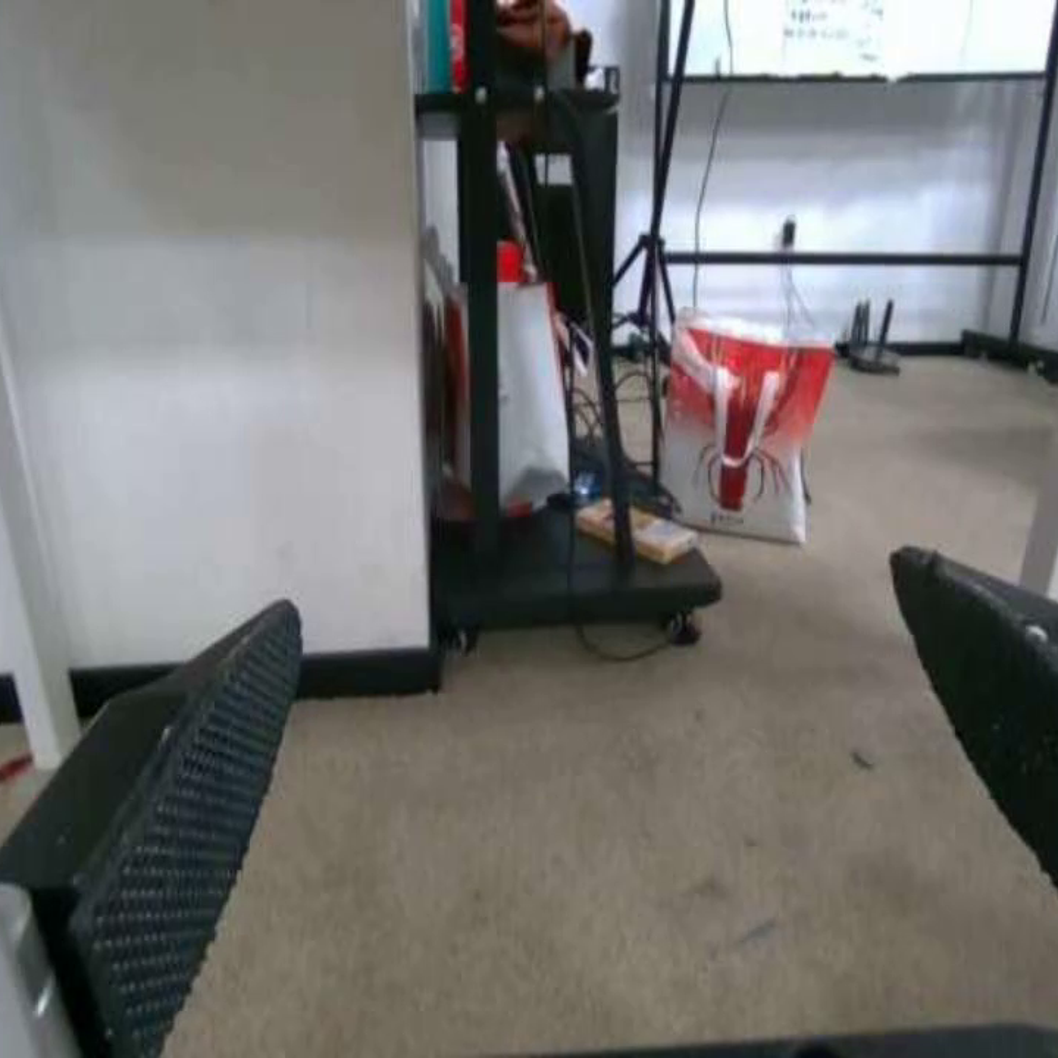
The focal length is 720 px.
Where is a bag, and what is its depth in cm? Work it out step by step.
Pixel: (745, 391)
Endpoints: (667, 416), (806, 438)
Apparent size = √((806 - 667)² + (438 - 416)²) = 141 px
Physical size ≈ 25.3 cm
Depth = focal length × physical size / apparent size = 720 × 25.3 / 141 = 129.2 cm
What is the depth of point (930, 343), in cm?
309.9
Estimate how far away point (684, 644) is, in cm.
104.7
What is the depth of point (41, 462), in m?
0.80
